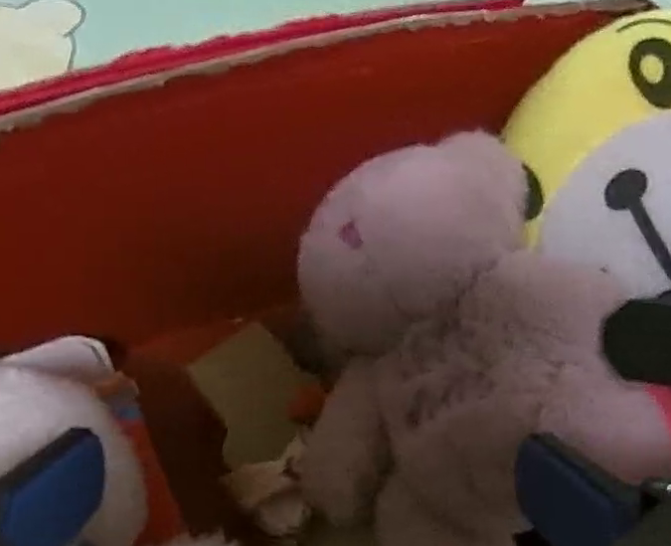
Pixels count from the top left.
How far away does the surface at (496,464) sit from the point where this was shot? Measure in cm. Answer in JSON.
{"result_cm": 16.6}
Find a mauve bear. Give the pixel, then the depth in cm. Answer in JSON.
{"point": [451, 354], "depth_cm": 18.1}
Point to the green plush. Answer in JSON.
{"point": null}
